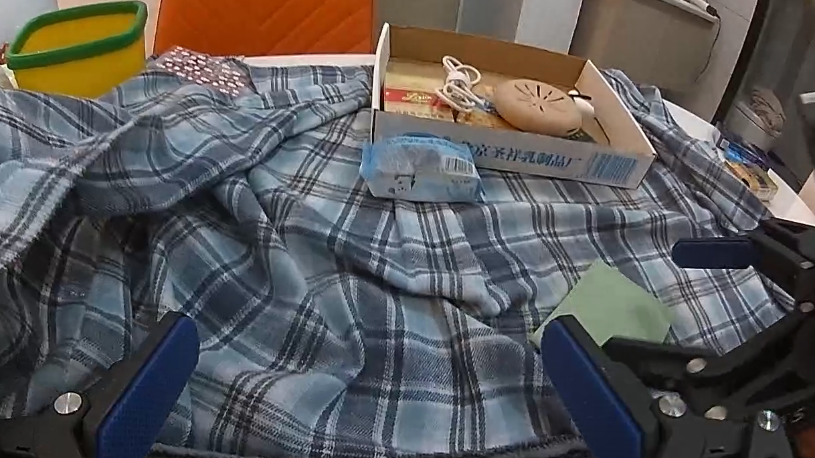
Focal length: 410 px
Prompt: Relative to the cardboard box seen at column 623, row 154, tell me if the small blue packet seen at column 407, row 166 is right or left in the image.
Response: left

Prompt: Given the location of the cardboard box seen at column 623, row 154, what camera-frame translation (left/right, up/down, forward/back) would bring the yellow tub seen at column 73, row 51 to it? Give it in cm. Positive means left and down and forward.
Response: (-44.2, 8.3, 2.6)

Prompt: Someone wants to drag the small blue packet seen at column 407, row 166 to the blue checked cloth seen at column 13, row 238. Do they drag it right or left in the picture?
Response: left

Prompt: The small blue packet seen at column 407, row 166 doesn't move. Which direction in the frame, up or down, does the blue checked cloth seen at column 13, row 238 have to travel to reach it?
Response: up

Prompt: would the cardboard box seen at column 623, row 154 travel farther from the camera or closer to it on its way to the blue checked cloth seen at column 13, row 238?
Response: closer

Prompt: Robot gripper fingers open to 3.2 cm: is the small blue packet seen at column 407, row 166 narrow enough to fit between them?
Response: nope

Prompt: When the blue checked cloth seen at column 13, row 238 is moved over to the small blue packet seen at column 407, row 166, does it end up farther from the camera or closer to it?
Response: farther

